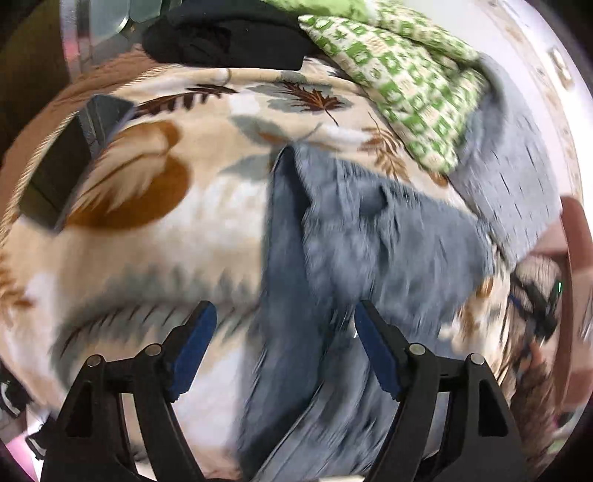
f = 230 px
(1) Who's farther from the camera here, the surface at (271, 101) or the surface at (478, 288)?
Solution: the surface at (478, 288)
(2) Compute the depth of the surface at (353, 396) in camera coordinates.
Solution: about 17.4 cm
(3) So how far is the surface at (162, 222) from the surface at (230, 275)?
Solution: about 7.4 cm
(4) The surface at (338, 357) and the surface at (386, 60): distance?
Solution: about 44.6 cm
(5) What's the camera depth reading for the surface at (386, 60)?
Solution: about 27.2 cm
